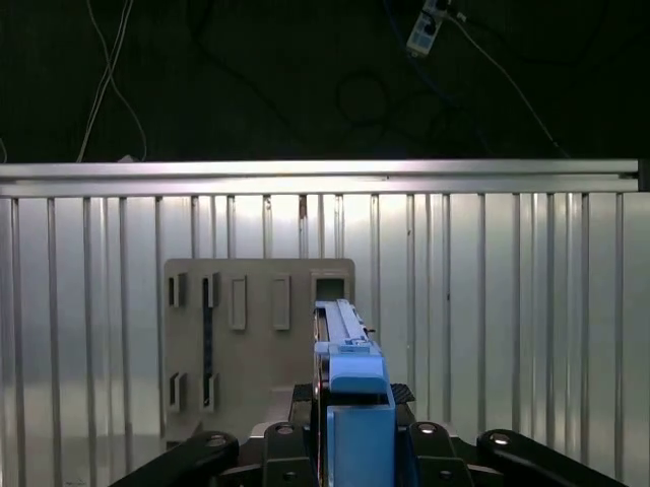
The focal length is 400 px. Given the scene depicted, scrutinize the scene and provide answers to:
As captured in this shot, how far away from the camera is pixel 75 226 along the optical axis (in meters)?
0.443

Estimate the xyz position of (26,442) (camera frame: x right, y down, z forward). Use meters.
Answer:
(-0.331, 0.219, 0.447)

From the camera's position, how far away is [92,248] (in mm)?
444

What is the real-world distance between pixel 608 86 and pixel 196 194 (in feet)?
4.738

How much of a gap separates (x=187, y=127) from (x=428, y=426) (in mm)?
1323

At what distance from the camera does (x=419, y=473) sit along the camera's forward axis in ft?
0.310

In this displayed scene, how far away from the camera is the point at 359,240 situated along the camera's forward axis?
450 millimetres

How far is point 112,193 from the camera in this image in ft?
1.456

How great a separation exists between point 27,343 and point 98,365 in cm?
8.2

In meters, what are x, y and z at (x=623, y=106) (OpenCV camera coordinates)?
(0.980, -0.463, 1.299)

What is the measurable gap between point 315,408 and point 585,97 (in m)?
1.539

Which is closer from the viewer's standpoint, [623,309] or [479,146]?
[623,309]

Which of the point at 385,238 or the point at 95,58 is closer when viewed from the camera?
the point at 385,238

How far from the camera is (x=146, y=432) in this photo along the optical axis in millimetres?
448

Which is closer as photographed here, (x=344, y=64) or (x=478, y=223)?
(x=478, y=223)

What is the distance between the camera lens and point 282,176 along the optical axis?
0.449 metres

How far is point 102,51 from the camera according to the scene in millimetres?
1277

